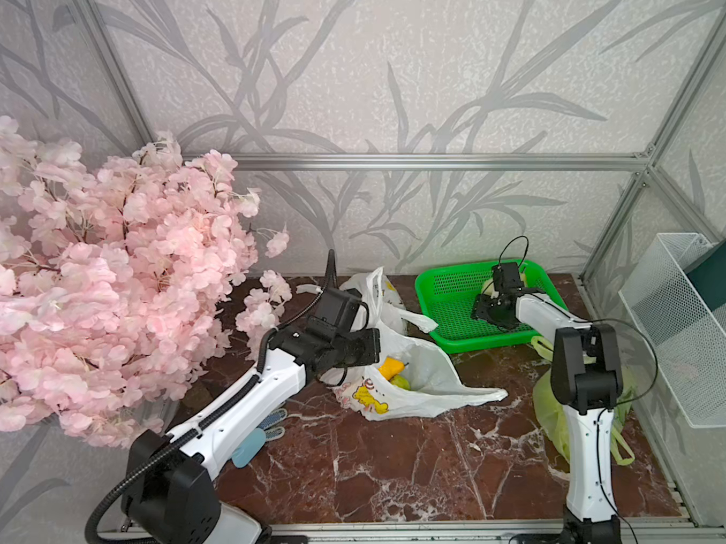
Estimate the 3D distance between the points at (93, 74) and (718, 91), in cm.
124.7
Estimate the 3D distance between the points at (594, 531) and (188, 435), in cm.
64.4
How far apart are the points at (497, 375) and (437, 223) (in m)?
0.46
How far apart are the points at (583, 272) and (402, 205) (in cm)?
62.8
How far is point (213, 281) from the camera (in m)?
0.57
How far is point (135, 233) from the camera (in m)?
0.56
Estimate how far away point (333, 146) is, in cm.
95.3
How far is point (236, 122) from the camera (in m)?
0.91
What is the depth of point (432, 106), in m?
0.89
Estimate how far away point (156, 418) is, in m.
0.61
